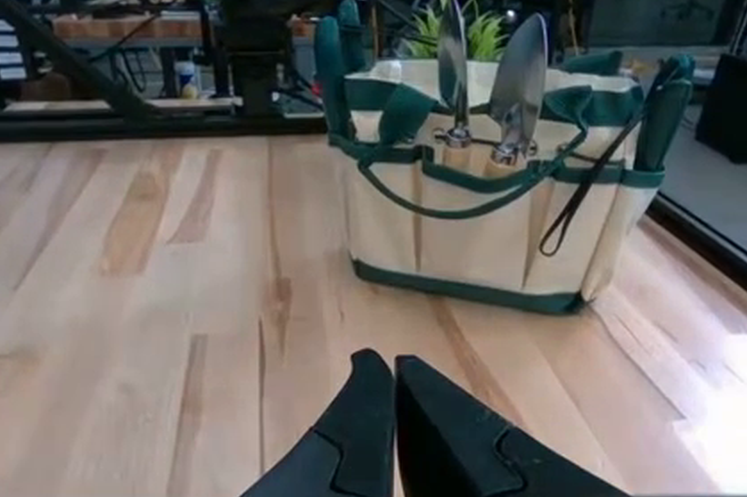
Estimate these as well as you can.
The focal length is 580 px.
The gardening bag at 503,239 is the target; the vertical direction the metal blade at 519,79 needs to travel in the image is down.
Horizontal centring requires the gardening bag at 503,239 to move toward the left.
